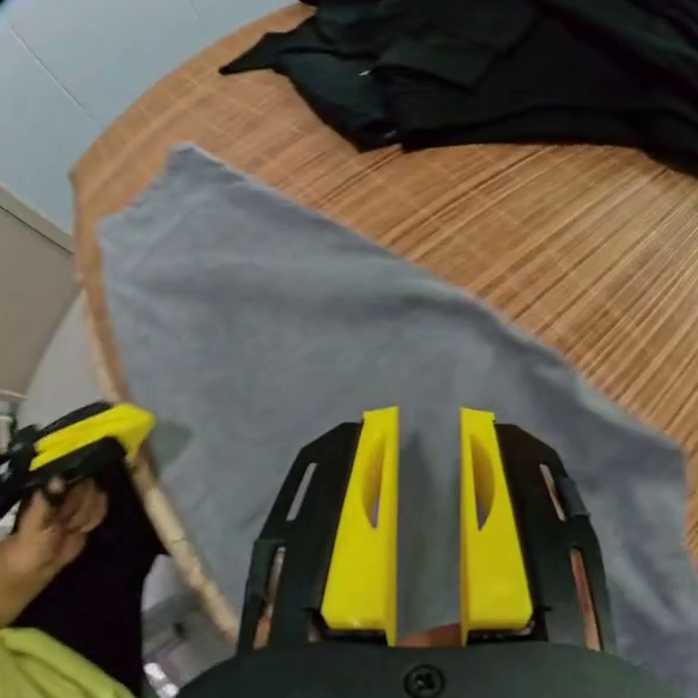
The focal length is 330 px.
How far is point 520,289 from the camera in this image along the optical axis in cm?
24.2

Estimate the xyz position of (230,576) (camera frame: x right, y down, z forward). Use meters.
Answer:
(-0.103, 0.167, 0.215)

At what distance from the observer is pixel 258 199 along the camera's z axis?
1.141ft

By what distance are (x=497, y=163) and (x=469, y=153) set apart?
0.101ft

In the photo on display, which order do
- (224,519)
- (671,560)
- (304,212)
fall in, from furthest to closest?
(304,212), (224,519), (671,560)

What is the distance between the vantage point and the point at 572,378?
0.197 metres

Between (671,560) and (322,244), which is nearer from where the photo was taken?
(671,560)

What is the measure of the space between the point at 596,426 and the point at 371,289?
193 millimetres

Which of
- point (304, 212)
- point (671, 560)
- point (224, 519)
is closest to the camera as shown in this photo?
point (671, 560)

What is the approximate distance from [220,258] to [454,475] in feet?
0.971

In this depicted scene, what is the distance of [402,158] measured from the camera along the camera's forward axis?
0.328 meters

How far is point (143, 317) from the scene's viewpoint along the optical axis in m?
0.335

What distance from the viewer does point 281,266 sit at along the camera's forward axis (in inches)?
11.88

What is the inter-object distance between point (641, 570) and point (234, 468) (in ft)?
1.014

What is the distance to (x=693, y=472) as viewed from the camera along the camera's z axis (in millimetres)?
148

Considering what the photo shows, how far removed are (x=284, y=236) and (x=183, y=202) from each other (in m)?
0.188

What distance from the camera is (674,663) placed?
0.078 m

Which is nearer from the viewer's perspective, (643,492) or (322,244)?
(643,492)

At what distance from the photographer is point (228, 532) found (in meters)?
0.230

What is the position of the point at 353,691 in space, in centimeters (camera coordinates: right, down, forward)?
(-0.3, 5.1, 3.3)

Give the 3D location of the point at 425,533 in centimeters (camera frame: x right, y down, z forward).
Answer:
(4.7, 12.0, 19.1)

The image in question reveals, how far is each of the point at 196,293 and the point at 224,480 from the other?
0.592 feet

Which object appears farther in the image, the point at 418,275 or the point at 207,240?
the point at 207,240
